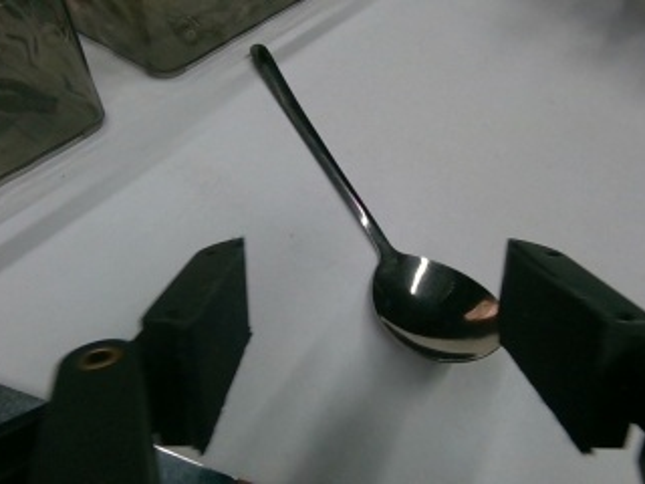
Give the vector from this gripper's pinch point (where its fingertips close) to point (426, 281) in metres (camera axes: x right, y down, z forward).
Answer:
(0.020, 0.005, 0.028)

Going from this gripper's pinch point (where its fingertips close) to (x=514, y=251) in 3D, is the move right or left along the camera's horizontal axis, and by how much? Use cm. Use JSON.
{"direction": "right", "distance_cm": 2.8}

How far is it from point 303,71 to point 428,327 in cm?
14.8

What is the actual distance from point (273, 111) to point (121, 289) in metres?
0.104

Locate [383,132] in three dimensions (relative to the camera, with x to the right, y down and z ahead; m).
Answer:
(0.029, -0.051, 0.202)

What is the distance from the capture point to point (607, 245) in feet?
0.578

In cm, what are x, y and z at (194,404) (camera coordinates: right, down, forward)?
(-2.0, 2.5, 6.8)

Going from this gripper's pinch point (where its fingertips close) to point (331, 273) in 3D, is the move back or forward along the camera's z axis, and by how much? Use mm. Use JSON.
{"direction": "forward", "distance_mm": 42}

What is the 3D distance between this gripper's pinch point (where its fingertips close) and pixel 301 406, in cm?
4.8

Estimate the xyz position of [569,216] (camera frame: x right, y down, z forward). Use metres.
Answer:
(0.106, -0.011, 0.183)

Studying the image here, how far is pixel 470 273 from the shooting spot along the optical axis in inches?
6.35

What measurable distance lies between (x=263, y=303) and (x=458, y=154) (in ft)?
0.376

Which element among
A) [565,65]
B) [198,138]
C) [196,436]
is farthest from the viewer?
[565,65]

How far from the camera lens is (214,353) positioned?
0.075 metres

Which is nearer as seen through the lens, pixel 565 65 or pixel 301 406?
pixel 301 406

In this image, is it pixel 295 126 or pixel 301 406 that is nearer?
pixel 301 406

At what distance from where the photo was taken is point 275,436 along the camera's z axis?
0.123 meters

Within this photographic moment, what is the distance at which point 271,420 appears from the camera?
0.412ft

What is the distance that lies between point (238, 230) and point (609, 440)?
0.126m

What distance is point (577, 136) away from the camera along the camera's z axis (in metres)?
0.216

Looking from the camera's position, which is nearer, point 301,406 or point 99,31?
point 301,406

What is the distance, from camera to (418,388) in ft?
0.442

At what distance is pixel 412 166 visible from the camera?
0.191m

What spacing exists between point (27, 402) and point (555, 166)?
22.0 cm

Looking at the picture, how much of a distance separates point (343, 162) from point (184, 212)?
6.9cm

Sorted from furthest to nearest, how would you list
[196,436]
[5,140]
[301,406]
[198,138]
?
1. [198,138]
2. [5,140]
3. [301,406]
4. [196,436]

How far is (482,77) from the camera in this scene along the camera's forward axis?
236 millimetres
